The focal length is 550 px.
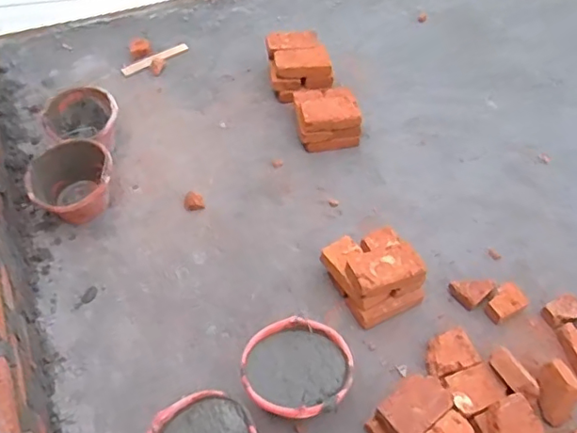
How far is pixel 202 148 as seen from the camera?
182.2 centimetres

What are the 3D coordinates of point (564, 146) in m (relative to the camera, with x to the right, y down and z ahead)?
(0.988, -0.253, 1.919)

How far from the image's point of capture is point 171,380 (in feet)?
4.615

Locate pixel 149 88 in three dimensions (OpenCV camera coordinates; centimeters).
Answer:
(-51.4, -47.5, 201.0)

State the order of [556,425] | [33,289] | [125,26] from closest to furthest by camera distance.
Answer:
[556,425]
[33,289]
[125,26]

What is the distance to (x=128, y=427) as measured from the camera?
1.357 m

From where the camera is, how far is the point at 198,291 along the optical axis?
1557mm

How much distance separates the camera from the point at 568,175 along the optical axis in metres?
1.823

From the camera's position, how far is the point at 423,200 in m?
1.755

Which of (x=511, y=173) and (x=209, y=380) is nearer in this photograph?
(x=209, y=380)

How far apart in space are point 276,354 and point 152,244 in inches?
22.23

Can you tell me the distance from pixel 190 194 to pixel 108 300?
38.9 centimetres

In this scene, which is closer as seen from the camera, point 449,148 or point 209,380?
point 209,380

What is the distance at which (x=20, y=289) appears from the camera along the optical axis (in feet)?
4.840

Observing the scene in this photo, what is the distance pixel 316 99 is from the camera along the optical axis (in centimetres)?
181.3

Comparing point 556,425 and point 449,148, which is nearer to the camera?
point 556,425

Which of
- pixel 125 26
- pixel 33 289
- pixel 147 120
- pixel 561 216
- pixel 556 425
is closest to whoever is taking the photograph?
pixel 556 425

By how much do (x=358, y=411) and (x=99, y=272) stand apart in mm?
819

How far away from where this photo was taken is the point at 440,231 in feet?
5.570

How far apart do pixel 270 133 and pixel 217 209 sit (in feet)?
1.141

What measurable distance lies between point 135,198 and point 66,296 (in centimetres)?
36.5

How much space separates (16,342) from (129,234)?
18.56 inches

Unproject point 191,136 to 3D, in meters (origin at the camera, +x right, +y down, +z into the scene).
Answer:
(-0.331, -0.275, 1.865)
